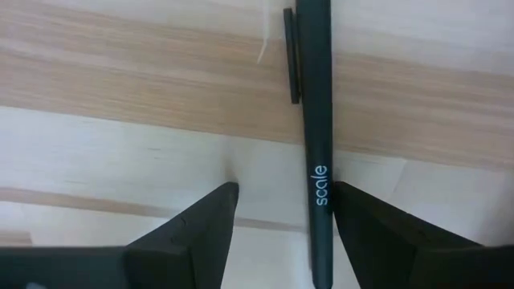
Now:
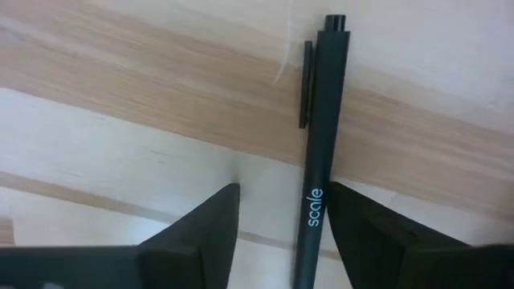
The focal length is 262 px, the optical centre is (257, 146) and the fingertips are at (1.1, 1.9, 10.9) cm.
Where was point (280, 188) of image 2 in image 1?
[283, 170]
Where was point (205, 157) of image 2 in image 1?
[199, 148]
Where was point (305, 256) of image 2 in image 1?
[319, 240]
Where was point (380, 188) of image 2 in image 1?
[388, 157]
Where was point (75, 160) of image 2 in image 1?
[77, 167]
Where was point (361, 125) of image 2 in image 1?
[359, 92]
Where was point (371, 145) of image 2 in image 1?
[374, 112]
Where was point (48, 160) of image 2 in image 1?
[53, 170]
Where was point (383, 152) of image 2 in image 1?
[389, 119]
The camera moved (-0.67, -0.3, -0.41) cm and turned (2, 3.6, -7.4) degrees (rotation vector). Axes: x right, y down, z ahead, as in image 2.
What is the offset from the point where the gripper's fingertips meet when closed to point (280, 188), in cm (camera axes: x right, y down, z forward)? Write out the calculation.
Match in image 1: (283, 170)
Lens distortion: small, but the shift is too small to rely on once the turn is undone
Depth by eye ≈ 9.8 cm
Right of the camera = (x - centre x) · depth / focal length = (280 - 257) · 9.8 / 262 = 0.9 cm
Down from the camera = (y - centre y) · depth / focal length = (188 - 146) · 9.8 / 262 = 1.6 cm
From the fingertips = (right, down, depth) - fingertips = (0.9, 1.6, 9.8) - (1.1, 1.9, 10.9) = (-0.2, -0.3, -1.1) cm
Between the fingers? yes
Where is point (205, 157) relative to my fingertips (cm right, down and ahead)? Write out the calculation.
Match in image 1: (199, 148)
Lens distortion: small
Corrected for the turn = (199, 148) rotated by (-2, -3.6, 7.4) degrees = (181, 149)
Disparity in x = 181 - 205 = -24 px
Pixels from centre = 181 - 257 = -76 px
Depth = (focal length · move right - pixels from centre · move ahead) / disparity = (262 · (-0.67) - (-76) · (-0.41)) / (-24) = (-175.54 - 31.16) / (-24) = -206.7 / (-24) = 8.6 cm
Right of the camera = (x - centre x) · depth / focal length = (205 - 257) · 8.6 / 262 = -1.7 cm
Down from the camera = (y - centre y) · depth / focal length = (157 - 146) · 8.6 / 262 = 0.4 cm
From the fingertips = (right, down, depth) - fingertips = (-1.7, 0.4, 8.6) - (1.1, 1.9, 10.9) = (-2.8, -1.5, -2.3) cm
Between the fingers? no
